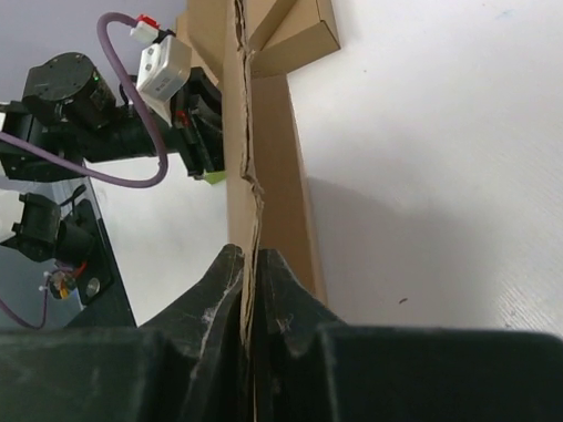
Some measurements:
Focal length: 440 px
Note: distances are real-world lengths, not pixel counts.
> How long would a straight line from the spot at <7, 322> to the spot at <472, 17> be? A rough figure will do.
approx. 89 cm
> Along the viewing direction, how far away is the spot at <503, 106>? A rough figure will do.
approx. 47 cm
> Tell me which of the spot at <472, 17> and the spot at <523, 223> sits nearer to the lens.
the spot at <523, 223>
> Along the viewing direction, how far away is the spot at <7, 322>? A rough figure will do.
approx. 77 cm
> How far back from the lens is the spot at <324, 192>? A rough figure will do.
approx. 54 cm
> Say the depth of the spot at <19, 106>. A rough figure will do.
approx. 43 cm
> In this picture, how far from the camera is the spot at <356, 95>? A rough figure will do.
approx. 57 cm
